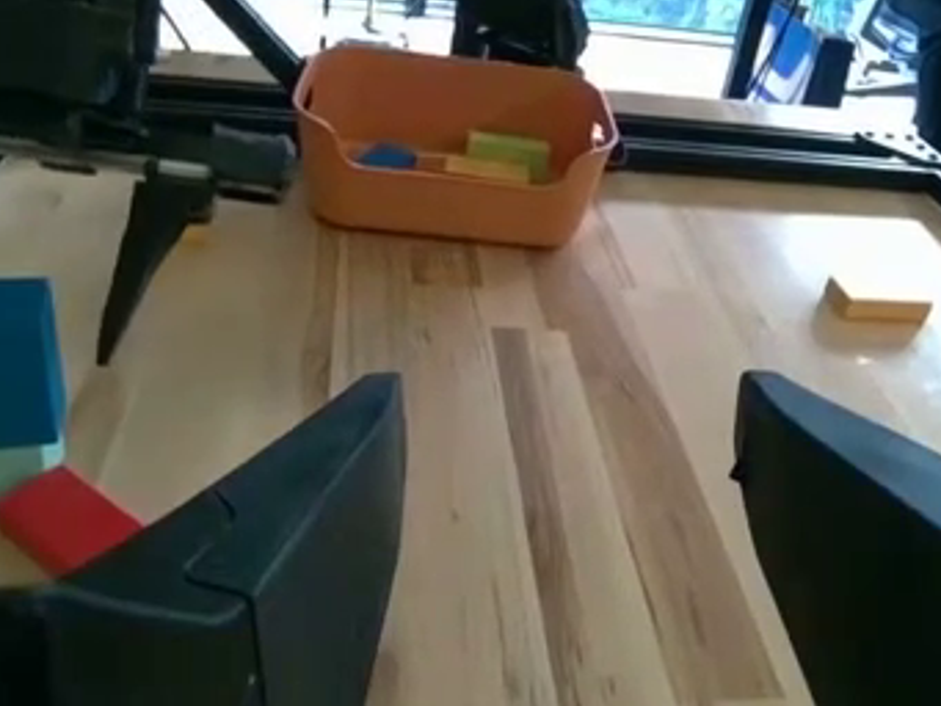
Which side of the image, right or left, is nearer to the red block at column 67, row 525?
Left.
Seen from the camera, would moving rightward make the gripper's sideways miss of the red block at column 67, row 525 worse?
Yes.
